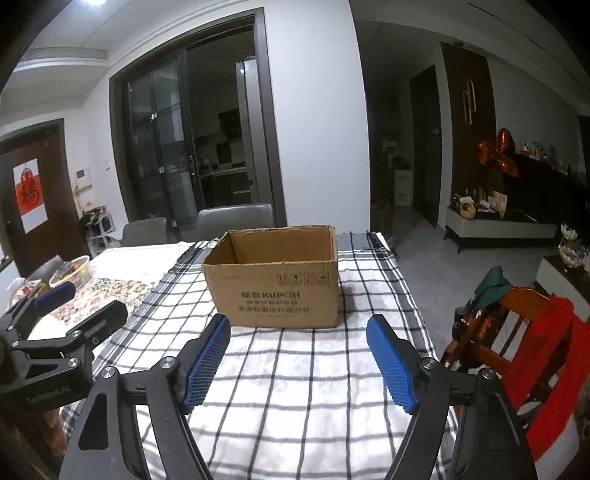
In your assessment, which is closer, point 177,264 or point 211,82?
point 177,264

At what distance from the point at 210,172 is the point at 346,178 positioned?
9.319ft

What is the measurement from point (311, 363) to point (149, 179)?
207.6 cm

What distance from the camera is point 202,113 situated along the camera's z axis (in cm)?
304.8

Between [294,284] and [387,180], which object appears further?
[387,180]

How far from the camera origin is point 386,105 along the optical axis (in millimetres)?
2811

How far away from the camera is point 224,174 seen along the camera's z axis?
3354mm

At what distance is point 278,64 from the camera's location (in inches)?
42.48

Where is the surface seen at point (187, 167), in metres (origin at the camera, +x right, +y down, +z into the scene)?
(-0.886, -0.698, 1.572)

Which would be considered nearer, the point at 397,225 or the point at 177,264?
the point at 177,264

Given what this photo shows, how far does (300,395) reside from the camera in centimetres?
29.1

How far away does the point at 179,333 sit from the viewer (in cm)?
42.0

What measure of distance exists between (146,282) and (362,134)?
1399mm

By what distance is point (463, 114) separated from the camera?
1.546m

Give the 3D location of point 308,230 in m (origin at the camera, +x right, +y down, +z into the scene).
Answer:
(0.020, -0.049, 0.468)

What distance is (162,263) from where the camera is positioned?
729mm

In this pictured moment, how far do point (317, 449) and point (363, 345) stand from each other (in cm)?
19.9
